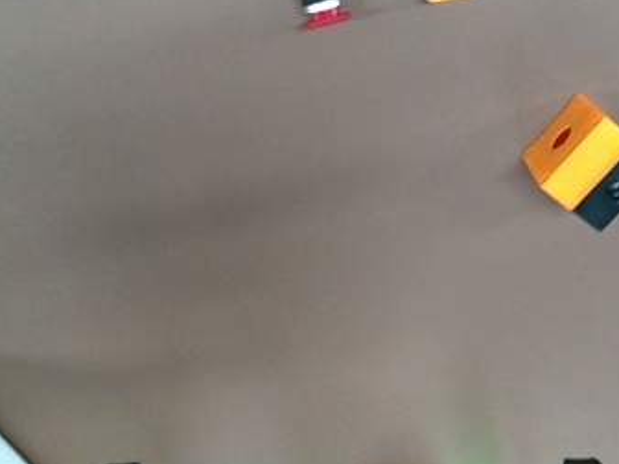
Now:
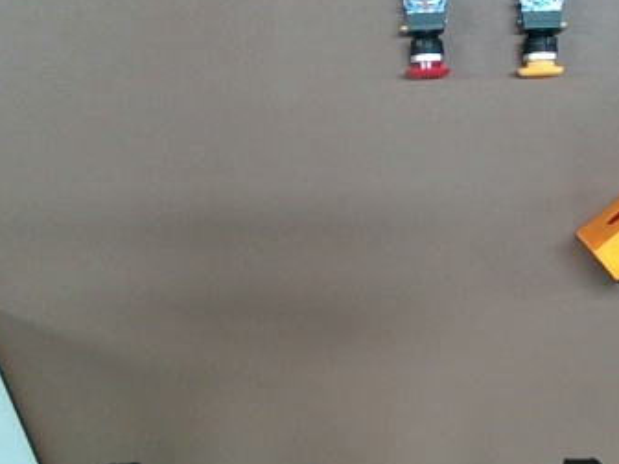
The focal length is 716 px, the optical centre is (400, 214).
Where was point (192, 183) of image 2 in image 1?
[105, 185]
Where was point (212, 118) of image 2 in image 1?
[106, 114]
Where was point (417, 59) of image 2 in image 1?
[311, 10]
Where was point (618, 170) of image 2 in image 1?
[556, 82]
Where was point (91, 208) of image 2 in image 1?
[7, 232]
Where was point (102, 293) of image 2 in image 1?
[48, 311]
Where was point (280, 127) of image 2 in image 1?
[182, 109]
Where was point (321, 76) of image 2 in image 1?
[211, 44]
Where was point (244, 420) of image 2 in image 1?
[227, 398]
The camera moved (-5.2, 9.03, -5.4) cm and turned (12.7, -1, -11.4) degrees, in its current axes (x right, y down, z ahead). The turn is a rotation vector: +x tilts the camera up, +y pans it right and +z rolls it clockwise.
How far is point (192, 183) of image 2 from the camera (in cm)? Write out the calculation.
Same point in image 1: (105, 185)
Lens distortion: small
With the camera's turn undone = (105, 185) rotated by (-12.7, 1, 11.4) degrees = (113, 287)
Parallax in y = 287 - 183 = 104 px
Pixels from centre = 287 - 214 = 73 px
Depth = (focal length * move down - pixels from centre * move ahead) / parallax = (716 * 9.03 - 73 * (-5.4)) / 104 = (6465.48 - (-394.2)) / 104 = 6859.68 / 104 = 66.0 cm
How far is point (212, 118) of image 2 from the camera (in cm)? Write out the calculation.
Same point in image 1: (106, 114)
Lens distortion: small
With the camera's turn undone = (106, 114) rotated by (-12.7, 1, 11.4) degrees = (134, 219)
Parallax in y = 219 - 118 = 101 px
Pixels from centre = 219 - 214 = 5 px
Depth = (focal length * move down - pixels from centre * move ahead) / parallax = (716 * 9.03 - 5 * (-5.4)) / 101 = (6465.48 - (-27)) / 101 = 6492.48 / 101 = 64.3 cm
